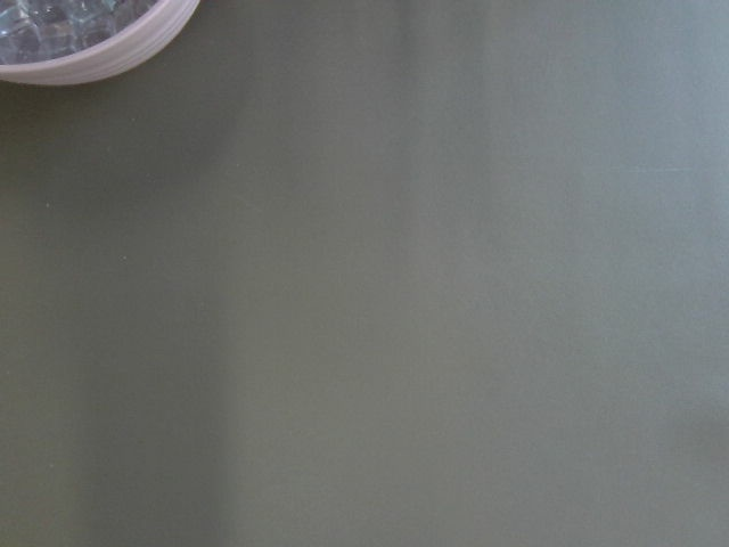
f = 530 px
Relative to the camera, the spot at <371, 143> sits at a depth of 13.7 in.
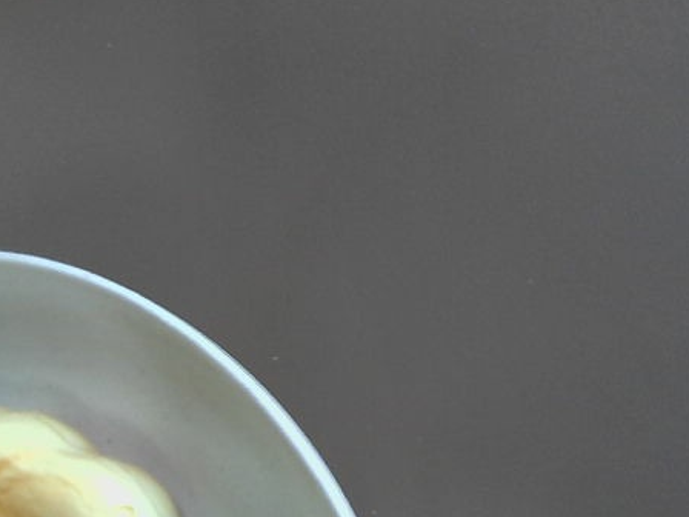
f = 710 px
Relative to the camera, the spot at <119, 348> sits at a depth of 8.0 in.
